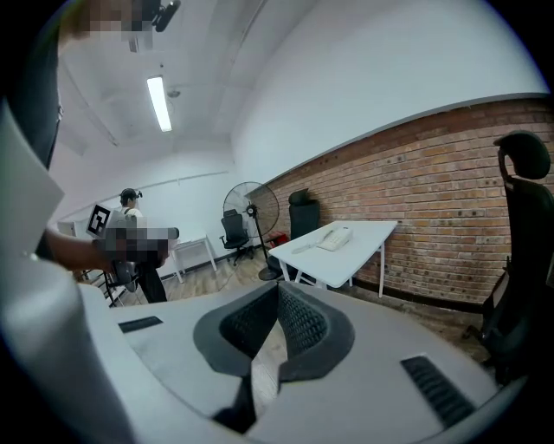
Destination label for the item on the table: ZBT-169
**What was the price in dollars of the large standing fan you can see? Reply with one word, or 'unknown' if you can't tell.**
Unknown

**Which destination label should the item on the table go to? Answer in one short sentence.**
The item should go to the destination labelled ZBT-169.

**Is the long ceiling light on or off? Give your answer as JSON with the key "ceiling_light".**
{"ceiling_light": "on"}

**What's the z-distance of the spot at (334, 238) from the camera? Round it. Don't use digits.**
twenty-nine inches

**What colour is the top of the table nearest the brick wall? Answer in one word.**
White

